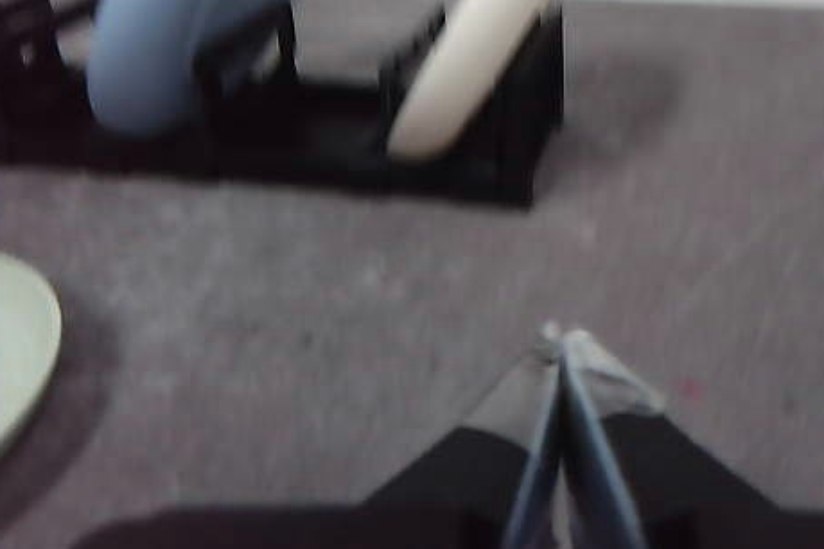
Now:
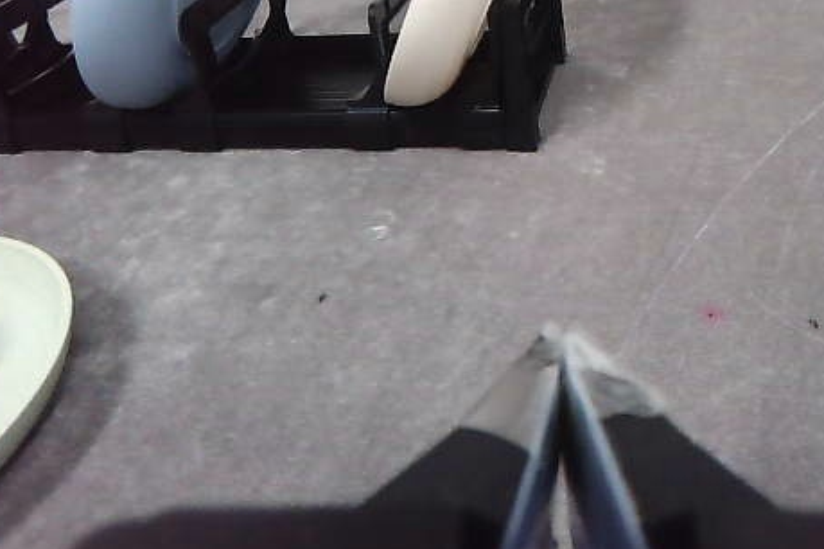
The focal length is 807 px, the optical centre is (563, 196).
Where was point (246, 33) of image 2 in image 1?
[254, 73]
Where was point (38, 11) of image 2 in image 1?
[46, 29]
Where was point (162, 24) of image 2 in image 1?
[177, 60]
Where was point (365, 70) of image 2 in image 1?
[369, 121]
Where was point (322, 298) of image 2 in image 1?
[308, 341]
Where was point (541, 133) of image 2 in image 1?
[534, 194]
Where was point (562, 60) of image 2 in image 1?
[559, 126]
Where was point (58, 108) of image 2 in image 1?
[57, 128]
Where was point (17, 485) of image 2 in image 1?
out of view
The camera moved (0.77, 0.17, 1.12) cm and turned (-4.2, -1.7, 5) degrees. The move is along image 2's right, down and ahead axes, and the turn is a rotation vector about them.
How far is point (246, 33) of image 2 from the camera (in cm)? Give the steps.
Same point in image 1: (254, 73)
Lens distortion: small
Corrected for the turn = (254, 73) rotated by (4.2, 1.7, -5) degrees = (265, 40)
Shift in x = 265 - 246 = 19 px
Pixels from centre = 265 - 563 = -298 px
Depth = (focal length * move right - pixels from centre * move ahead) / shift = (807 * 0.77 - (-298) * 1.12) / 19 = (621.39 - (-333.76)) / 19 = 955.15 / 19 = 50.3 cm
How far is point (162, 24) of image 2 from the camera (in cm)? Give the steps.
Same point in image 1: (177, 60)
Lens distortion: small
Corrected for the turn = (177, 60) rotated by (4.2, 1.7, -5) degrees = (188, 34)
Shift in x = 188 - 162 = 26 px
Pixels from centre = 188 - 563 = -375 px
Depth = (focal length * move right - pixels from centre * move ahead) / shift = (807 * 0.77 - (-375) * 1.12) / 26 = (621.39 - (-420)) / 26 = 1041.39 / 26 = 40.1 cm
